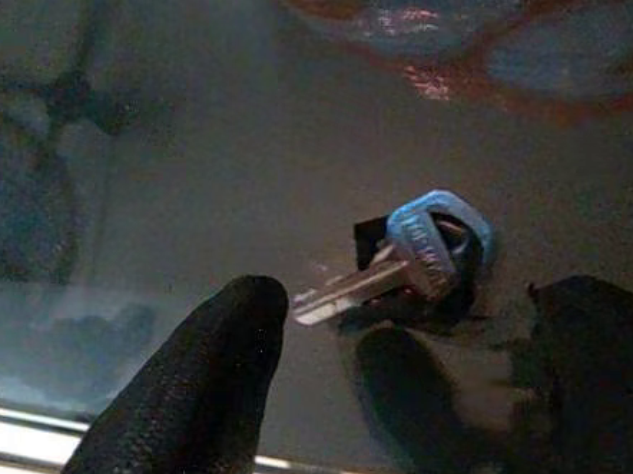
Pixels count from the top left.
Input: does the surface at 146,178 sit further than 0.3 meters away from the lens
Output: No.
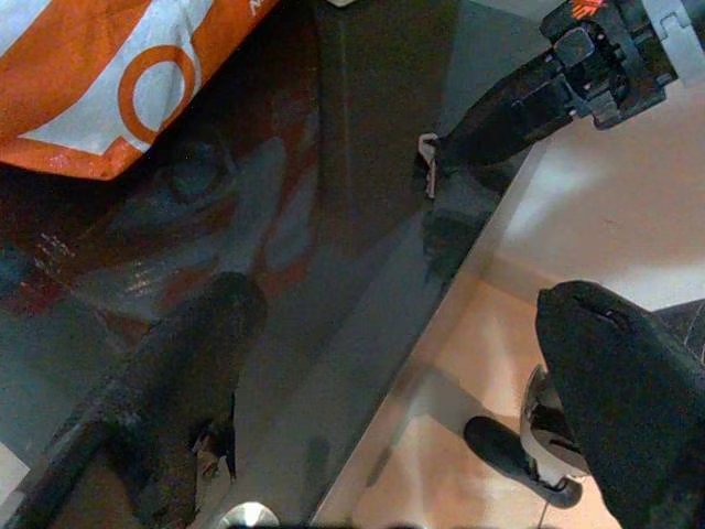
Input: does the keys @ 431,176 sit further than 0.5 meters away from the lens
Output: No.
